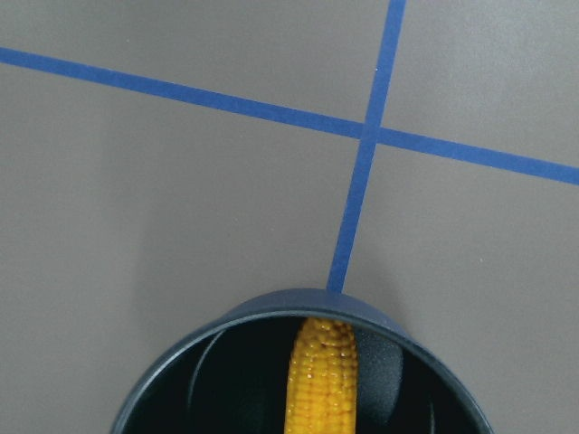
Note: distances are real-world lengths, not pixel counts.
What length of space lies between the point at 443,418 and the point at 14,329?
0.273 metres

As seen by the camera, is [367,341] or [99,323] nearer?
[367,341]

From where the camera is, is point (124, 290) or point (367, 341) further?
point (124, 290)

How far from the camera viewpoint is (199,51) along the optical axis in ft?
0.868

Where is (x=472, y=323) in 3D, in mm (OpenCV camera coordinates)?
(110, 65, 252)

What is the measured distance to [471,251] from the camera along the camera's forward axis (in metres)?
0.252

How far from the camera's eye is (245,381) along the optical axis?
0.830ft

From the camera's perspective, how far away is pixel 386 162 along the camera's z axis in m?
0.256

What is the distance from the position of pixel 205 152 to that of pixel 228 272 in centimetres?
7.7

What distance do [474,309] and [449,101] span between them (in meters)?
0.127

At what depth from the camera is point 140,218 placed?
26.7 cm

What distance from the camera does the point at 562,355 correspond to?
0.813 feet

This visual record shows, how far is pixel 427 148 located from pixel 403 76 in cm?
4.7

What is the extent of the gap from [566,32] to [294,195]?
19.0 cm

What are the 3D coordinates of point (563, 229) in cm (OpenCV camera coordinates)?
(16.3, 0.8, 24.8)

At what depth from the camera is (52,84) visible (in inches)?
10.69

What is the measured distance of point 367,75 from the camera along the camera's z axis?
0.257m

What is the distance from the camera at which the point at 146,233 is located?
26.7cm

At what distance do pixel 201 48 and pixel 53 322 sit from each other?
0.201 meters

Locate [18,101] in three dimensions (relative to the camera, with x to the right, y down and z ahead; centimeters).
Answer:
(-17.8, -7.5, 27.3)
